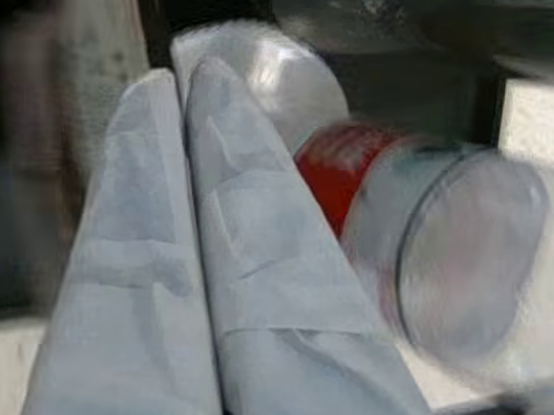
The spot at 421,306 is at a depth of 25.1 cm.
Seen from the camera, the spot at 380,163 lies at a depth of 26.6 cm.
The vector from the spot at 421,306 to the spot at 319,18 has a length of 11.0 cm.
The camera sees the spot at 362,183 at a depth of 26.6 cm.
The spot at 536,306 appears at a camera distance of 23.2 cm.
Seen from the camera, of the spot at 319,18 and the spot at 504,282 the further one is the spot at 319,18.
As the crow flies, the spot at 362,183 to the spot at 536,306 is 5.9 cm.
The distance of the spot at 380,163 from the spot at 402,271 is about 3.3 cm.
